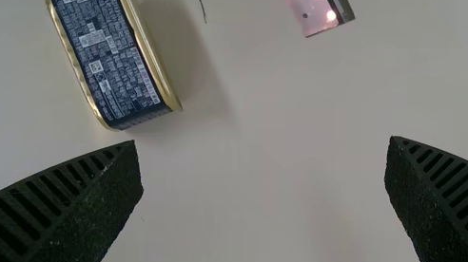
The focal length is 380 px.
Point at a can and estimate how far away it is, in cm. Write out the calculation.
Position in the image: (100, 26)
Edges: (74, 69), (149, 37)
Size in the image = √((149 - 74)² + (69 - 37)²) = 82 px
Physical size ≈ 5.1 cm
Depth = focal length × physical size / size in the image = 380 × 5.1 / 82 = 23.6 cm
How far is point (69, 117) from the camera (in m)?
0.278
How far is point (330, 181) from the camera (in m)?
0.317
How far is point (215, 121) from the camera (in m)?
0.300
